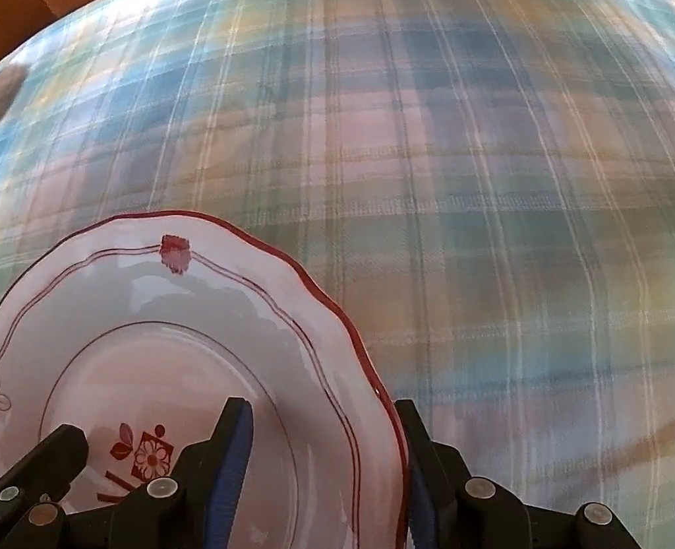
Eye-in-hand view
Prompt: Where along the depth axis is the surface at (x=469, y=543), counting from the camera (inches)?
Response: I'd say 2.4 in.

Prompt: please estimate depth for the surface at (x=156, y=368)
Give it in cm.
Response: Its depth is about 12.1 cm.

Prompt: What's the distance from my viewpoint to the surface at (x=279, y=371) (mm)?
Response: Roughly 105 mm from the viewpoint.

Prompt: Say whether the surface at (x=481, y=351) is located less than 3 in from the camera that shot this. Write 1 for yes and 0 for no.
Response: 0

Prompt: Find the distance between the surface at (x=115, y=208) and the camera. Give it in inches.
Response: Somewhere near 6.7 in.

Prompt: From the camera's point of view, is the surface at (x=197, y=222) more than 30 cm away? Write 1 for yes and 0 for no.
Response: 0

